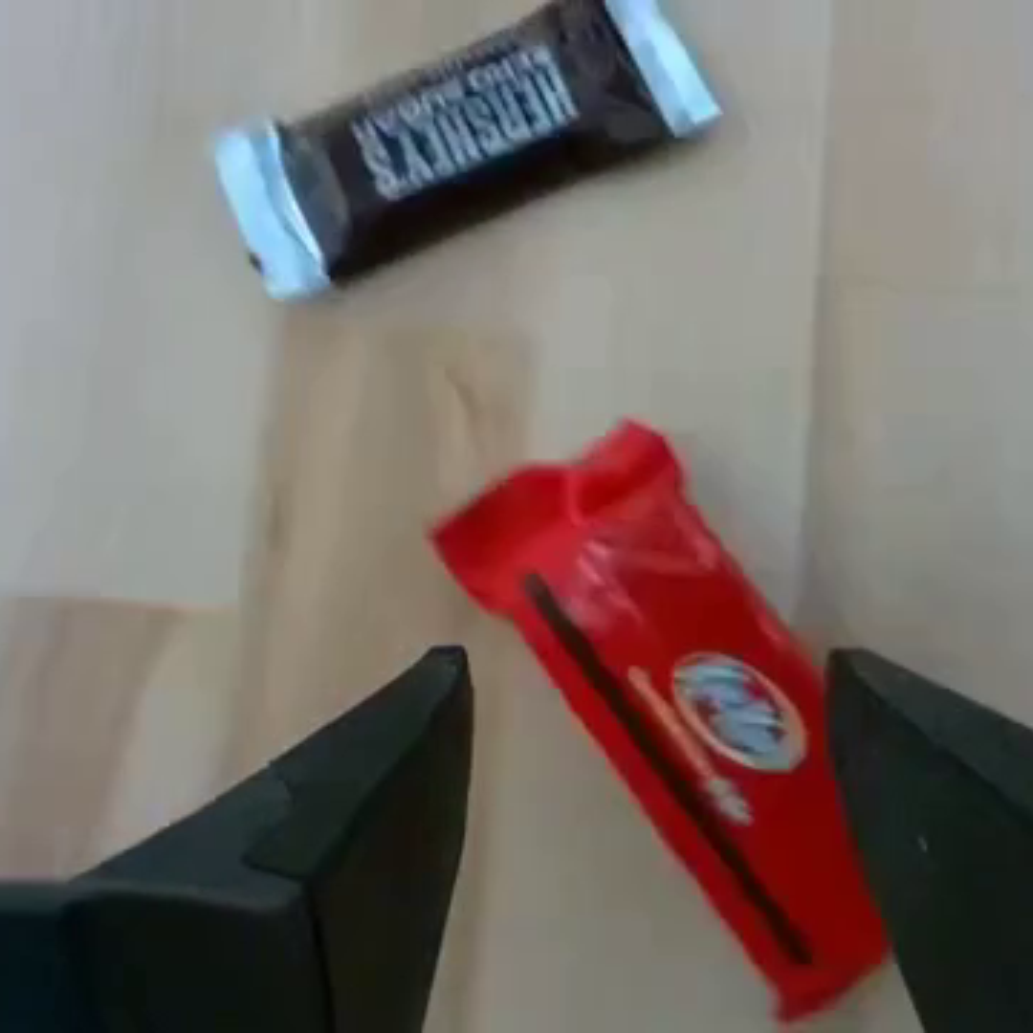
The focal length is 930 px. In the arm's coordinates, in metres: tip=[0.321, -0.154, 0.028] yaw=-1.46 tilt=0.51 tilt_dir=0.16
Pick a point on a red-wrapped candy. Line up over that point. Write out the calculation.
Red-wrapped candy: at (675, 690)
Where the gripper would land: (645, 686)
Offset right in the picture ≈ 0.005 m
Offset up in the picture ≈ -0.001 m
Picture right, in the arm's axes = (cos(yaw), sin(yaw)) = (cos(-1.46), sin(-1.46)) = (0.111, -0.994)
Picture up, in the arm's axes = (-sin(yaw), cos(yaw)) = (0.994, 0.111)
Move = offset right × picture right + offset up × picture up = 0.005 × (0.111, -0.994) + (-0.001) × (0.994, 0.111) = (0.000, -0.005) m
Target = tip + move = (0.321, -0.154) + (0.000, -0.005) = (0.321, -0.159) m
Distance to move = √(0.000² + (-0.005)²) = 0.005 m
Already lined up (within 0.02 m)? 0.005 < 0.02, so yes
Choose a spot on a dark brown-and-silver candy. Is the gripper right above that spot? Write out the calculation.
Dark brown-and-silver candy: at (460, 130)
Where the gripper would land: (645, 686)
Offset right in the picture ≈ -0.027 m
Offset up in the picture ≈ 0.086 m
Picture right, in the arm's axes = (cos(yaw), sin(yaw)) = (cos(-1.46), sin(-1.46)) = (0.111, -0.994)
Picture up, in the arm's axes = (-sin(yaw), cos(yaw)) = (0.994, 0.111)
Move = offset right × picture right + offset up × picture up = -0.027 × (0.111, -0.994) + 0.086 × (0.994, 0.111) = (0.082, 0.036) m
Target = tip + move = (0.321, -0.154) + (0.082, 0.036) = (0.403, -0.118) m
Distance to move = √(0.082² + 0.036²) = 0.090 m
Lined up (within 0.02 m)? 0.090 ≥ 0.02, so no
